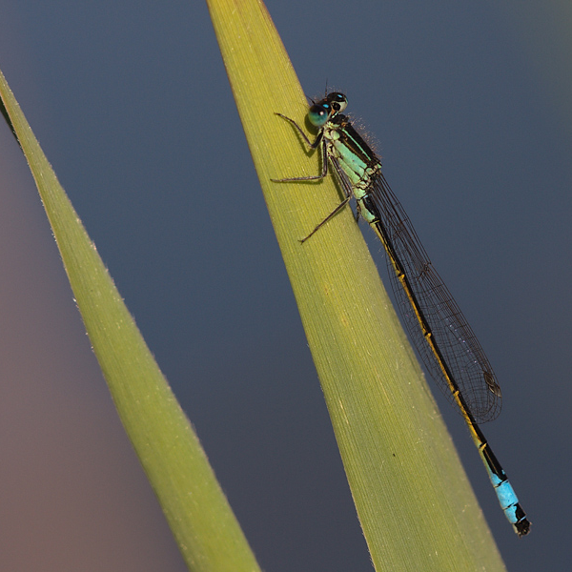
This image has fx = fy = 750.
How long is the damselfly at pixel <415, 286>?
Around 1.2 inches.
